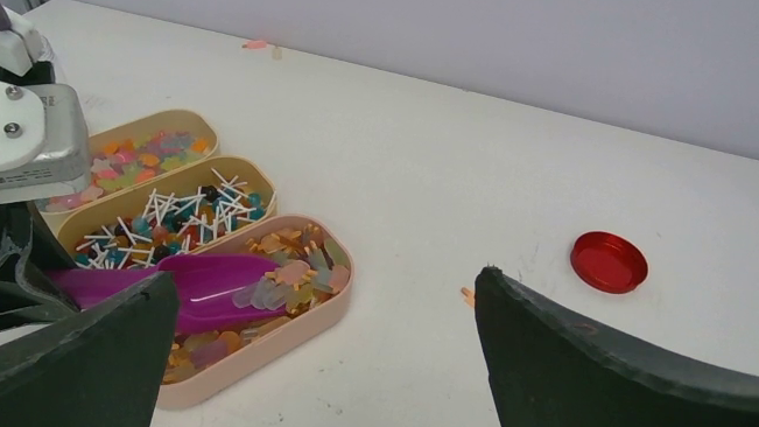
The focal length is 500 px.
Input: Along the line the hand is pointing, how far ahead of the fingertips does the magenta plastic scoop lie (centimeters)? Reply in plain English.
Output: Approximately 13.3 cm.
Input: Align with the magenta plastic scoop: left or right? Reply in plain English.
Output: The answer is left.
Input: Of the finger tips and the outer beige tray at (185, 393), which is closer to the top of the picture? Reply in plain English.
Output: The finger tips are closer to the top edge than the outer beige tray at (185, 393).
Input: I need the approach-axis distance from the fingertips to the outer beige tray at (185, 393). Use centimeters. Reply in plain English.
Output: 4.7 cm in the pointing direction.
